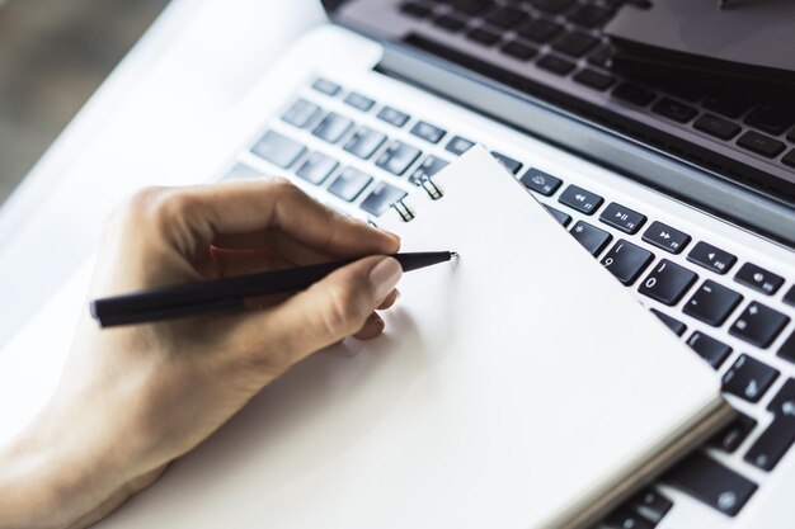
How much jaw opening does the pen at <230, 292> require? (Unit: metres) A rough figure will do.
roughly 0.01 metres
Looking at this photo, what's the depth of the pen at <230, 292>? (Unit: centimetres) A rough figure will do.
roughly 54 centimetres
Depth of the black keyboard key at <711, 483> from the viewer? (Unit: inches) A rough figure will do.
roughly 21 inches
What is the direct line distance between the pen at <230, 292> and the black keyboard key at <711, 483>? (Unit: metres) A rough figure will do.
roughly 0.19 metres
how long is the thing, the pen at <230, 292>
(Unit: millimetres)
roughly 135 millimetres
